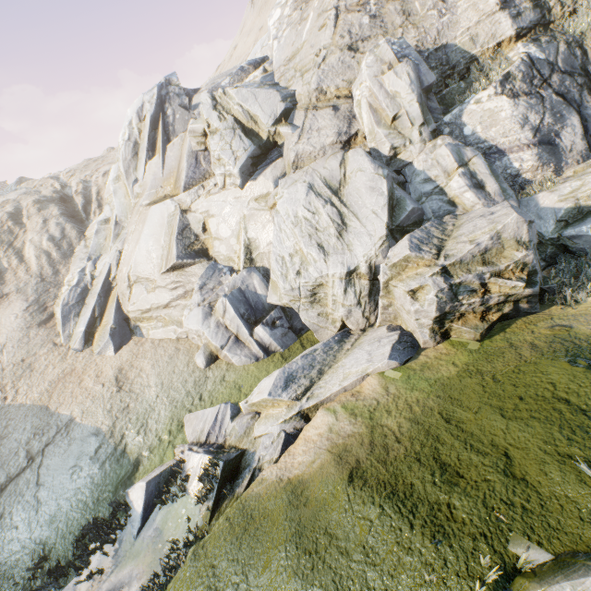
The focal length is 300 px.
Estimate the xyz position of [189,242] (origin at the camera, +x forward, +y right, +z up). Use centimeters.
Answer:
(1412, -505, 254)

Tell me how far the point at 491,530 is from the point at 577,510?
0.99 metres

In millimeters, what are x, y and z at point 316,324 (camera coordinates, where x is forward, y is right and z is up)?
(9914, 697, -976)

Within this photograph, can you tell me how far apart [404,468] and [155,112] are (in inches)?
852

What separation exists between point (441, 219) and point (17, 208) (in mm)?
34931

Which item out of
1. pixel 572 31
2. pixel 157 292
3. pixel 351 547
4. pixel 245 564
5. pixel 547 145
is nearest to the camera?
pixel 351 547

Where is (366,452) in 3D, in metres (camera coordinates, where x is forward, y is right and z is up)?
(5.68, 1.36, -3.02)

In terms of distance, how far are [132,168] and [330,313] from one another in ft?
55.2

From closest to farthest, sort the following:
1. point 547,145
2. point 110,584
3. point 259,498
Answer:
1. point 259,498
2. point 110,584
3. point 547,145

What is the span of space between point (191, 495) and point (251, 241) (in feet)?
29.9

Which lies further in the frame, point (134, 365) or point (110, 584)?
point (134, 365)

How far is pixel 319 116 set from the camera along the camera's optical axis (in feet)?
40.2

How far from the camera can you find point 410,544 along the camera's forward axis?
12.9 ft

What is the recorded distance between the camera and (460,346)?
6926mm

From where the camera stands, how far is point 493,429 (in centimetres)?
487

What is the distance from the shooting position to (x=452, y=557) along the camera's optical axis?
11.7 ft

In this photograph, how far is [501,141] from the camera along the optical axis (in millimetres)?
9344

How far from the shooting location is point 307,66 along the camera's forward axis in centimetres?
1318

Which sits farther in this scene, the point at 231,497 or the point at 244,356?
the point at 244,356

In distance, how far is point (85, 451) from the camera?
33.1 feet

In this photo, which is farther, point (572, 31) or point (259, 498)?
point (572, 31)

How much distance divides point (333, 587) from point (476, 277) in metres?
6.20

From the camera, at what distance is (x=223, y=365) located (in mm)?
11062
